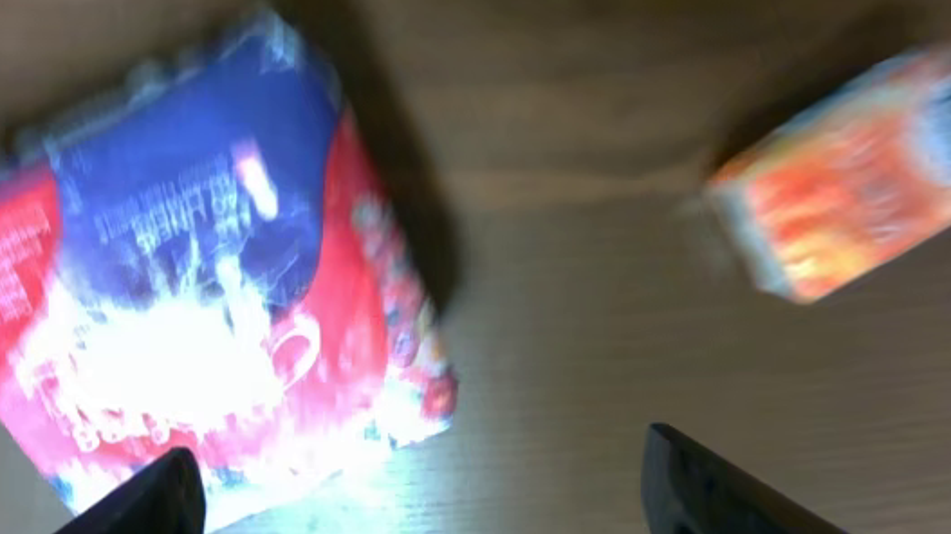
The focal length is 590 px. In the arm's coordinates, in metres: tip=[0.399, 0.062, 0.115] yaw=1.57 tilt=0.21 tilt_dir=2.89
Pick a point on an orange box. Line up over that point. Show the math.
Orange box: at (861, 177)
Spot straight below the gripper: (391, 331)
Error right in the picture ~ 0.150 m
Error up in the picture ~ 0.043 m
Picture right, in the arm's axes = (cos(yaw), sin(yaw)) = (cos(1.57), sin(1.57)) = (0.001, 1.000)
Picture up, in the arm's axes = (-sin(yaw), cos(yaw)) = (-1.000, 0.001)
Move = error right * picture right + error up * picture up = 0.150 * (0.001, 1.000) + 0.043 * (-1.000, 0.001) = (-0.043, 0.150) m
New position = tip + move = (0.399, 0.062) + (-0.043, 0.150) = (0.356, 0.212) m
Length of the move = sqrt((-0.043)**2 + 0.150**2) = 0.156 m
Already lined up (within 0.02 m)? 0.156 >= 0.02, so no
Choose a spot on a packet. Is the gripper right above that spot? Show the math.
Packet: at (163, 291)
Spot straight below the gripper: (391, 331)
Error right in the picture ~ -0.063 m
Error up in the picture ~ 0.013 m
Picture right, in the arm's axes = (cos(yaw), sin(yaw)) = (cos(1.57), sin(1.57)) = (0.001, 1.000)
Picture up, in the arm's axes = (-sin(yaw), cos(yaw)) = (-1.000, 0.001)
Move = error right * picture right + error up * picture up = -0.063 * (0.001, 1.000) + 0.013 * (-1.000, 0.001) = (-0.013, -0.063) m
New position = tip + move = (0.399, 0.062) + (-0.013, -0.063) = (0.386, -0.001) m
Length of the move = sqrt((-0.013)**2 + (-0.063)**2) = 0.064 m
Lined up (within 0.02 m)? 0.064 >= 0.02, so no
